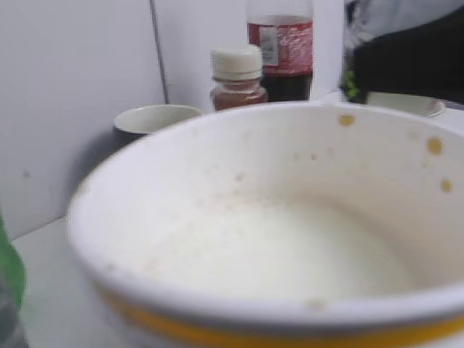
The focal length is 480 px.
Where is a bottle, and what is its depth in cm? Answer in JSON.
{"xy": [237, 66], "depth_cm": 30.8}
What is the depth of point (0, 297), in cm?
17.7
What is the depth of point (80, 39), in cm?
42.0
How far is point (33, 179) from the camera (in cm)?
41.5
